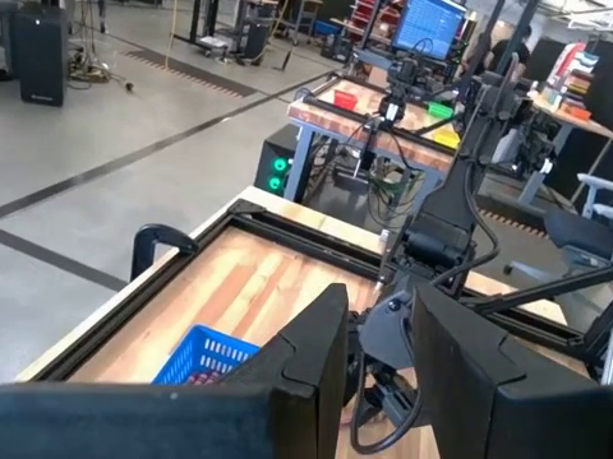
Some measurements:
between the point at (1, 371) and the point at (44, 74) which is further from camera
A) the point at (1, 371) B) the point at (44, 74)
B)
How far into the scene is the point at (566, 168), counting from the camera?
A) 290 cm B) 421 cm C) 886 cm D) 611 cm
B)
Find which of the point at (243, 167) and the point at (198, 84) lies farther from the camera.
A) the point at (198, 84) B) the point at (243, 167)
A)
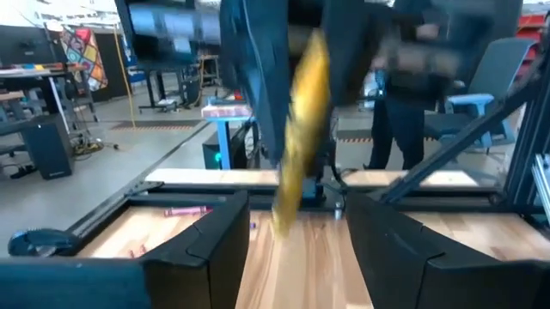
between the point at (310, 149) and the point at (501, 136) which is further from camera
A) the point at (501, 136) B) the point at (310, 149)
A)
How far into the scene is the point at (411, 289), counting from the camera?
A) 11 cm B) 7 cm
B)
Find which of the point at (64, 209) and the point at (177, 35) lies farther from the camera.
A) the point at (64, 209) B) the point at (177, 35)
A)
